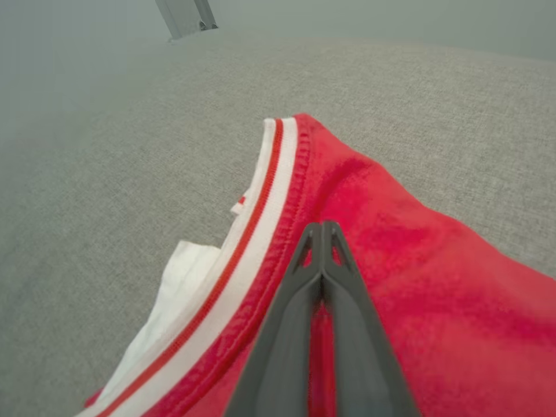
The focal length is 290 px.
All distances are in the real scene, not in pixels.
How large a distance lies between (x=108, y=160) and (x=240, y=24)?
2.474 feet

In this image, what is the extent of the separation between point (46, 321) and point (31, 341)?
0.01 metres

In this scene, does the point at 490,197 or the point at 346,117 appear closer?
the point at 490,197

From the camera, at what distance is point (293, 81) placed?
259 mm

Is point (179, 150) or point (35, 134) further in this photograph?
point (35, 134)

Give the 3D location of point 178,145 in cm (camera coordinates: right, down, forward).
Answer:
(-7.8, -5.0, 23.5)

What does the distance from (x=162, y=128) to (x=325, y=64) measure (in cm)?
16.3

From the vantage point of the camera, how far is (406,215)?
113mm

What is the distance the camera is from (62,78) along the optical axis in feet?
2.24

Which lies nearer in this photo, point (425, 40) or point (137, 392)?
point (137, 392)

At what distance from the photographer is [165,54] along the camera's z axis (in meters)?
0.41

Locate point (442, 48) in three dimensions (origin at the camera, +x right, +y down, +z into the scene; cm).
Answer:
(15.9, -15.6, 25.6)

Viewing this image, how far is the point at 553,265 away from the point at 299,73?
243mm

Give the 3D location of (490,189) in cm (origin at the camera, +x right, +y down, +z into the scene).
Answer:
(10.9, -1.0, 13.5)

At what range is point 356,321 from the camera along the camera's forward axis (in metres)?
0.06

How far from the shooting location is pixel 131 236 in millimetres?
186

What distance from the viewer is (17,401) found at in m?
0.15

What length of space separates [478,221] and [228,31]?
436 millimetres

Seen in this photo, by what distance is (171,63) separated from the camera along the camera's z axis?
37.3 centimetres

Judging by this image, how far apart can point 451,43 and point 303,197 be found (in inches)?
22.61

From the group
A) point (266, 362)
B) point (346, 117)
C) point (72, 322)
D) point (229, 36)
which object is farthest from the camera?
point (229, 36)

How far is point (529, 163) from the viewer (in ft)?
0.46

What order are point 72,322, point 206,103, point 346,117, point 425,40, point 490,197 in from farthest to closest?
point 425,40 → point 206,103 → point 346,117 → point 72,322 → point 490,197
